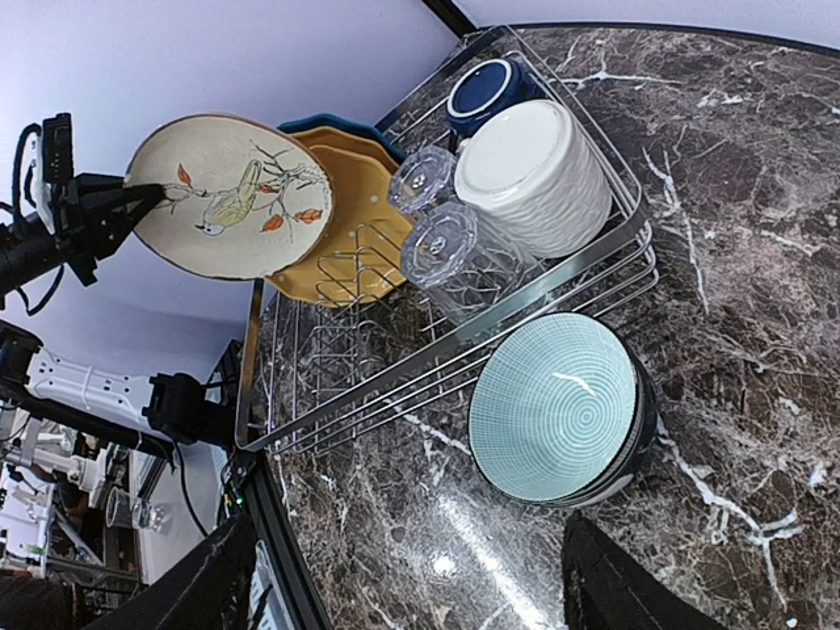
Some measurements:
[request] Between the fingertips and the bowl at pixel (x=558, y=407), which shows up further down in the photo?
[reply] the fingertips
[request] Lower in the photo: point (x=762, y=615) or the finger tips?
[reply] point (x=762, y=615)
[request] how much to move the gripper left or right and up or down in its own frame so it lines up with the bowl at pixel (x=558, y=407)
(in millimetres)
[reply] right 98 mm, then down 88 mm
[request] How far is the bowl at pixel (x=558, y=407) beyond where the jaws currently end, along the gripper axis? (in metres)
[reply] 0.166 m
